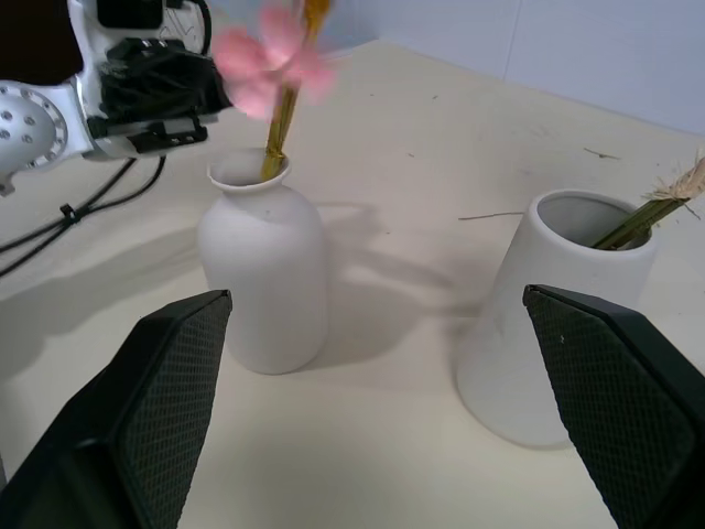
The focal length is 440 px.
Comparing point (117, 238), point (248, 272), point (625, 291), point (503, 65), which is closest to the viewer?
point (625, 291)

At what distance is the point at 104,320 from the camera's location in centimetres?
33.0

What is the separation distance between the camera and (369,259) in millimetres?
383

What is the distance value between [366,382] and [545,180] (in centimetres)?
33.6

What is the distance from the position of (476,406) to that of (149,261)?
290 mm

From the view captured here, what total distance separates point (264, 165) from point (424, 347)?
167 millimetres

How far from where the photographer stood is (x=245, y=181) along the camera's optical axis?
251mm

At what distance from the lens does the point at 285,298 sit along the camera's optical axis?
0.252 m

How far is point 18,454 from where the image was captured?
0.249m

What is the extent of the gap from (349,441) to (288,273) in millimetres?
107

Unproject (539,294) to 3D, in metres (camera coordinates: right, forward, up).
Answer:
(0.042, 0.095, -0.007)

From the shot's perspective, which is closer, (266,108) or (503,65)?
(266,108)

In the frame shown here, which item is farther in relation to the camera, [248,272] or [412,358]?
[412,358]

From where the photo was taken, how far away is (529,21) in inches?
26.62

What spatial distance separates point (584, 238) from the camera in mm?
221

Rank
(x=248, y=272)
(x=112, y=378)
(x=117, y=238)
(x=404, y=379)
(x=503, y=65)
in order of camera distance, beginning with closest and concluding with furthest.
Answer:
(x=112, y=378) → (x=248, y=272) → (x=404, y=379) → (x=117, y=238) → (x=503, y=65)

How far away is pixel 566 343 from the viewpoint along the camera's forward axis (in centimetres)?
8.4

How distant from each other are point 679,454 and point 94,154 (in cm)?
33.2

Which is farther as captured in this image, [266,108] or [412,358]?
[412,358]

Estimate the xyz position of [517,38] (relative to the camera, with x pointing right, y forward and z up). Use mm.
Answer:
(276, 704, 365)

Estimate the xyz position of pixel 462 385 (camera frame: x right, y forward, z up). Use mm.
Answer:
(72, 275, -77)

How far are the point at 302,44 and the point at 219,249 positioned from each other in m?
0.111

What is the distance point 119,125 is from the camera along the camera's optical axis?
258 mm
